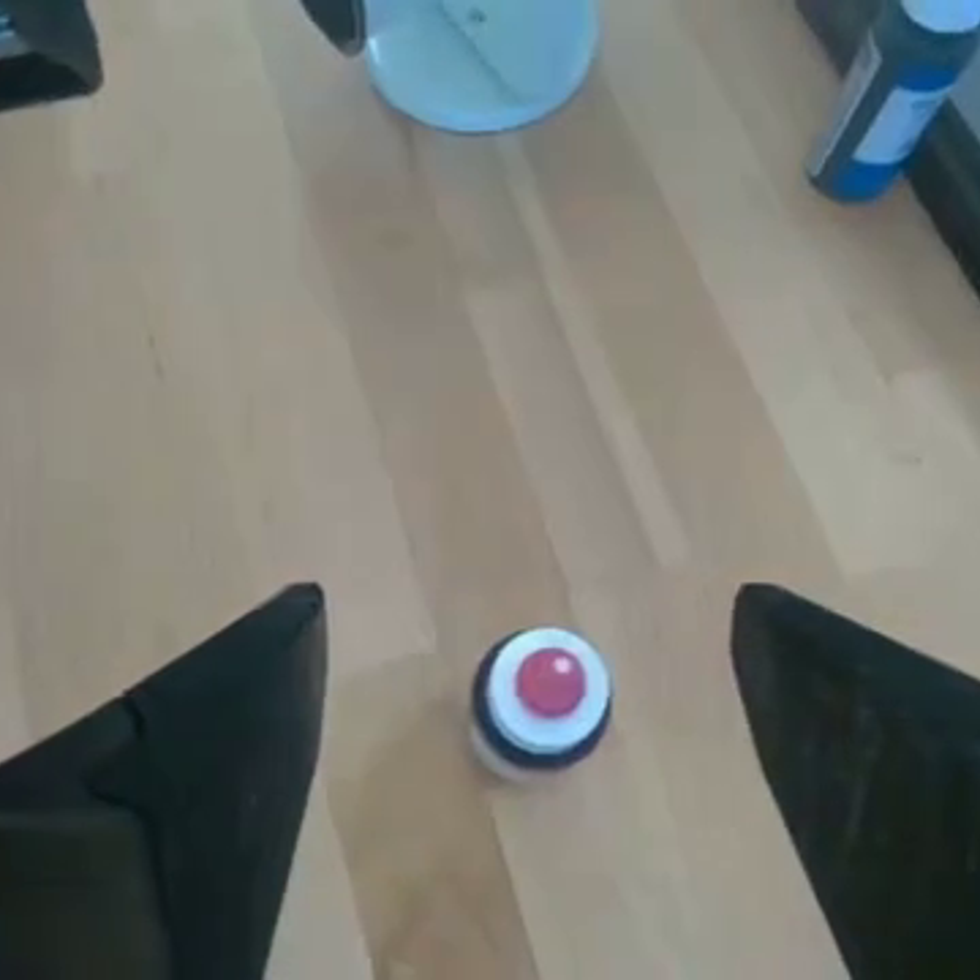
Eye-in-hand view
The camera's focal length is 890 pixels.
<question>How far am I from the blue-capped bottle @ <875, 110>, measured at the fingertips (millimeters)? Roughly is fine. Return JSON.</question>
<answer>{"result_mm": 306}</answer>
